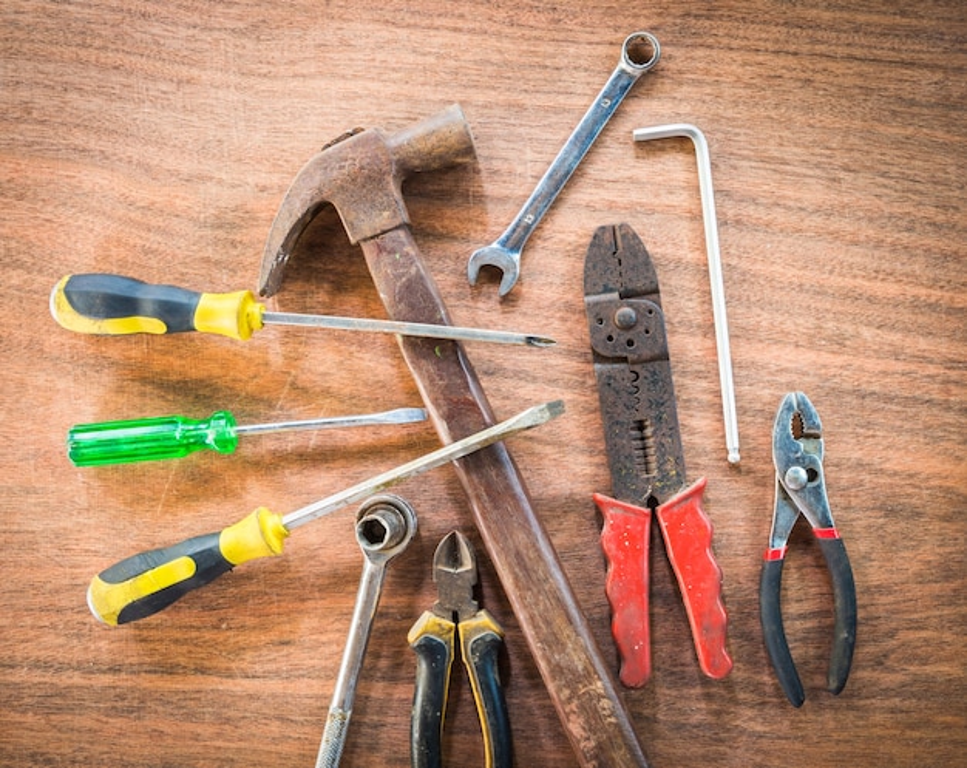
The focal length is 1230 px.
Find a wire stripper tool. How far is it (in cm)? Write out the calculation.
Pixel: (644, 461)
Edges: (612, 229), (644, 683)
Apparent size = √((644 - 612)² + (683 - 229)²) = 455 px
True size ≈ 23.2 cm
Depth = focal length × true size / apparent size = 1230 × 23.2 / 455 = 62.7 cm
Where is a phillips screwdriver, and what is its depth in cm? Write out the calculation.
Pixel: (218, 316)
Edges: (51, 302), (552, 339)
Apparent size = √((552 - 51)² + (339 - 302)²) = 502 px
True size ≈ 25.1 cm
Depth = focal length × true size / apparent size = 1230 × 25.1 / 502 = 61.5 cm
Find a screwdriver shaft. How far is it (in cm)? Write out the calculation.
Pixel: (405, 328)
Edges: (263, 316), (553, 340)
Apparent size = √((553 - 263)² + (340 - 316)²) = 291 px
True size ≈ 14.5 cm
Depth = focal length × true size / apparent size = 1230 × 14.5 / 291 = 61.3 cm
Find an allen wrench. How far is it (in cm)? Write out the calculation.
Pixel: (712, 274)
Edges: (681, 122), (737, 462)
Apparent size = √((737 - 681)² + (462 - 122)²) = 345 px
True size ≈ 17.8 cm
Depth = focal length × true size / apparent size = 1230 × 17.8 / 345 = 63.5 cm
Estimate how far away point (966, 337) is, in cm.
64.2
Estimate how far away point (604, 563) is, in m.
0.639
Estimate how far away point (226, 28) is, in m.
0.661
